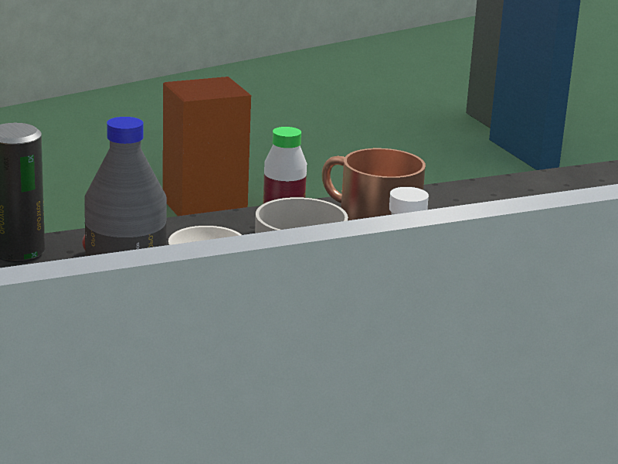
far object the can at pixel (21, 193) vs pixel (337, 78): Pixel (337, 78).
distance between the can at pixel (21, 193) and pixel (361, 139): 10.6 feet.
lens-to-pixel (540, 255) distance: 2.7 feet.
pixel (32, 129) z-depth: 4.6 feet.
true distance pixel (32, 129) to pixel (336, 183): 9.3 feet.
